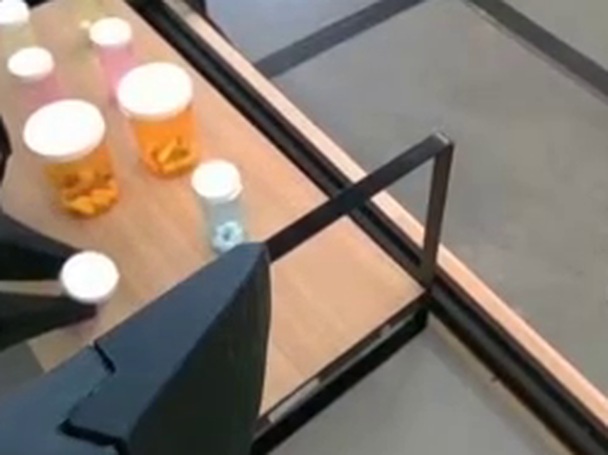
<question>the white cap at (x=64, y=129) how wide
A) 0.046 meters
B) 0.023 meters
C) 0.093 meters
D) 0.189 meters</question>
<answer>A)</answer>
<question>How far off is the white cap at (x=64, y=129) from whoever took this picture?
A) 0.460 meters
B) 0.124 meters
C) 0.239 meters</question>
<answer>A)</answer>
